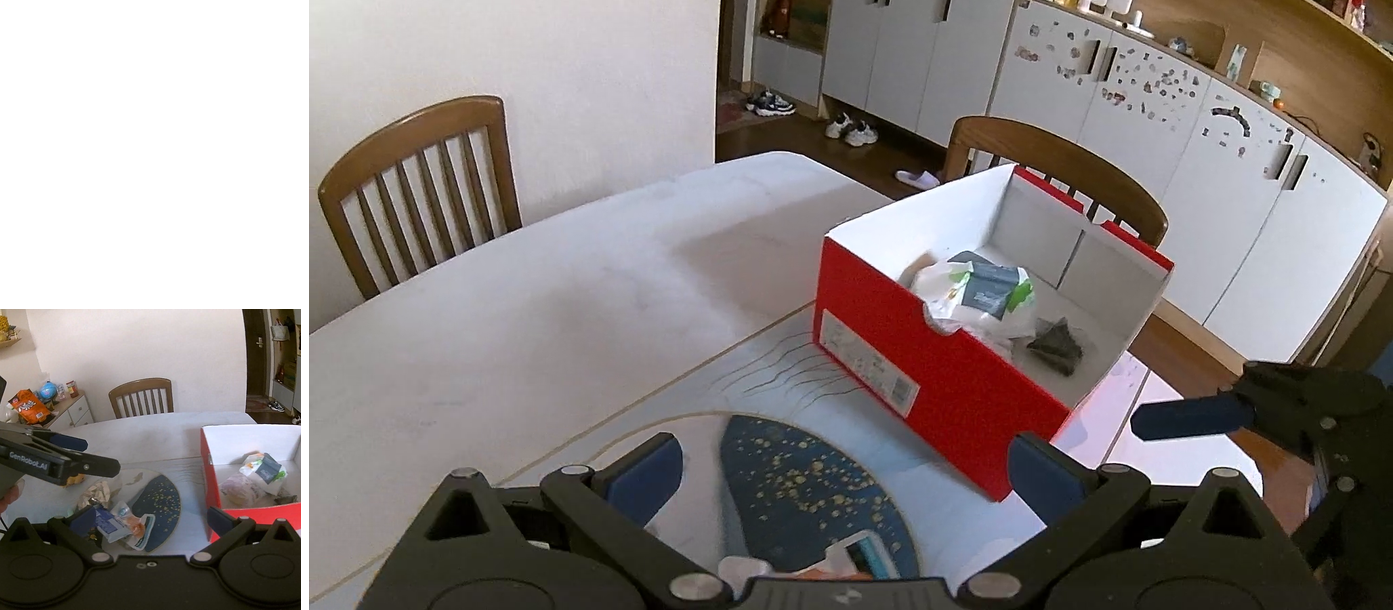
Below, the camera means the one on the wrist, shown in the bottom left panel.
Question: camera to the blue-white packet @ (110,522) longer than camera to the crumpled foil wrapper @ (97,492)?
A: No B: Yes
Answer: A

Question: How far is the spot at (266,341) located from the pinkish bag @ (241,490)?
A: 350.8 inches B: 121.9 inches C: 206.8 inches D: 71.9 inches
Answer: B

Question: How do the spot at (223,578) and the blue speckled mat @ (160,501) compare, which is closer to the camera?
A: the blue speckled mat @ (160,501) B: the spot at (223,578)
Answer: B

Question: How much more distant from the viewpoint is the pinkish bag @ (241,490) than the spot at (10,485)?
A: 8.8 inches B: 5.1 inches C: 2.9 inches
Answer: B

Question: Depth reading at the spot at (266,341)?
A: 72.1 inches B: 215.4 inches C: 124.6 inches D: 372.1 inches
Answer: A

Question: Checking: how far is the spot at (269,412) from my camera right now?
A: 81.9 inches B: 24.4 inches C: 44.7 inches D: 149.9 inches
Answer: A

Question: I'd like the distance from the camera to the white-green packet @ (263,471).
A: 37.4 inches B: 21.2 inches C: 6.8 inches D: 12.0 inches
Answer: D

